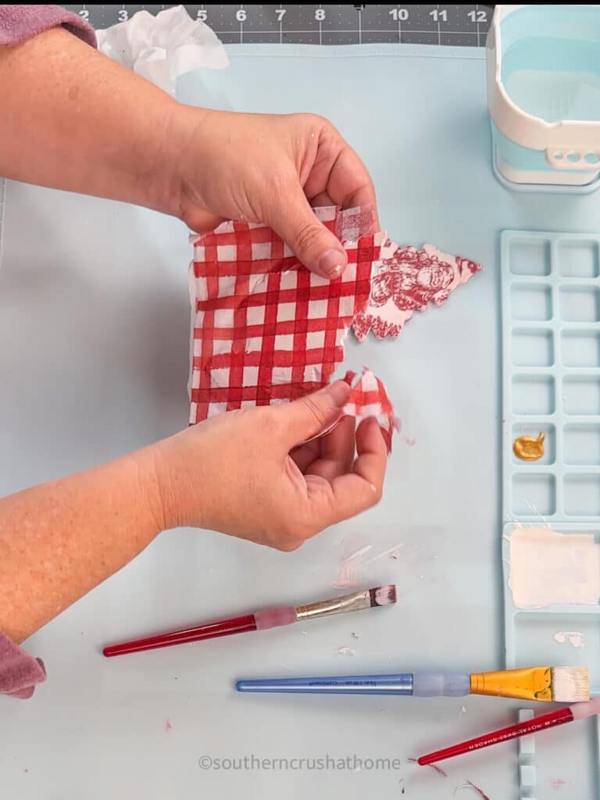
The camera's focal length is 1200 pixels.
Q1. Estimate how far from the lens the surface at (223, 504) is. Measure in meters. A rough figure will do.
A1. 0.67 m

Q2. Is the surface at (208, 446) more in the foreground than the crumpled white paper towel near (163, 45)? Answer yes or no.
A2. yes

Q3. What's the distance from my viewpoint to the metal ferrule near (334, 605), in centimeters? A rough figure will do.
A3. 74 cm

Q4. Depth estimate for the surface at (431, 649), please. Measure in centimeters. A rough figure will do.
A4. 74 cm

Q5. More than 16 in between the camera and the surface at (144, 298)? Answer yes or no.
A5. yes

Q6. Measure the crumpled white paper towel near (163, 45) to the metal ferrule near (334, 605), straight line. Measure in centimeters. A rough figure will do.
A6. 39 cm

